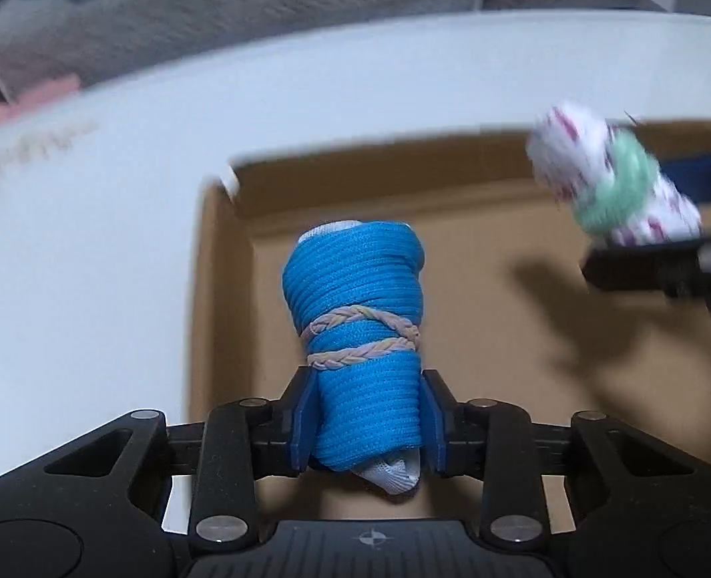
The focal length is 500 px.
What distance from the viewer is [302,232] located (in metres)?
0.235

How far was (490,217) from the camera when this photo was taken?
0.772 ft

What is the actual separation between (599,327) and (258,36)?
0.981 metres

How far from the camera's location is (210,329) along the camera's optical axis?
16.1cm

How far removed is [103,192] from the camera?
28.0 centimetres

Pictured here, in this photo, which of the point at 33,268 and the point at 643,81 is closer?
the point at 33,268

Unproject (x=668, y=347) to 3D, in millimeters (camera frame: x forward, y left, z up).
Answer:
(187, -137, -27)

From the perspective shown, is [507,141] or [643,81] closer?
[507,141]

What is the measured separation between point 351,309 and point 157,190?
0.194 meters

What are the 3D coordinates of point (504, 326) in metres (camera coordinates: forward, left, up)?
(0.202, -0.062, -0.016)

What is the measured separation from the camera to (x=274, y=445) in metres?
0.100

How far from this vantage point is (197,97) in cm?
32.9

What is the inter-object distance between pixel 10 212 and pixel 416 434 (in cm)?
30.8

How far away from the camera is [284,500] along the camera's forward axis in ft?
0.551

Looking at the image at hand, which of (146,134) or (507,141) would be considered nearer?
(507,141)

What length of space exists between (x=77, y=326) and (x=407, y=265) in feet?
0.579

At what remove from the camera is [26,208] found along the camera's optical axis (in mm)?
281
